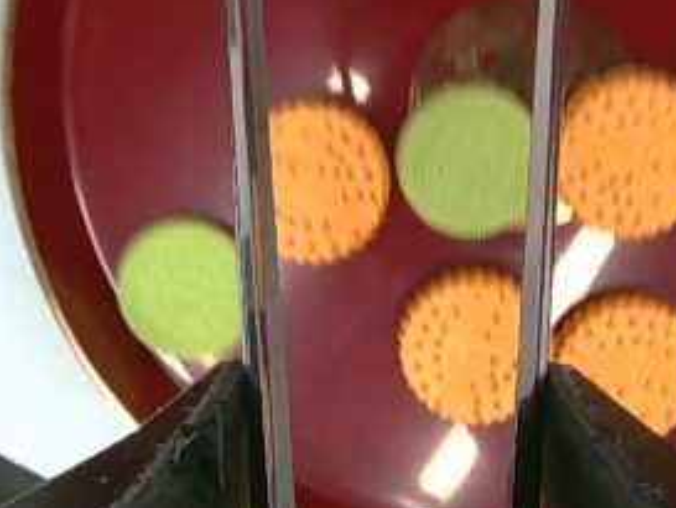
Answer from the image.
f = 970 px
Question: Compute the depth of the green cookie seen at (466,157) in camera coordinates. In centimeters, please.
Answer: 28.8 cm from the camera.

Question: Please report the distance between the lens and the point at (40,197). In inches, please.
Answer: Approximately 11.5 in.

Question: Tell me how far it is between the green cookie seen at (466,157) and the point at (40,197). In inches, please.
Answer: Somewhere around 5.0 in.

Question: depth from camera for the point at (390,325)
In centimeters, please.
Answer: Roughly 30.7 cm.

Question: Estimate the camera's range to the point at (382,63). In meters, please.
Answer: The camera is 0.293 m from the point at (382,63).

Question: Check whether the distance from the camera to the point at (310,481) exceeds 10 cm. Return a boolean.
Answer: true

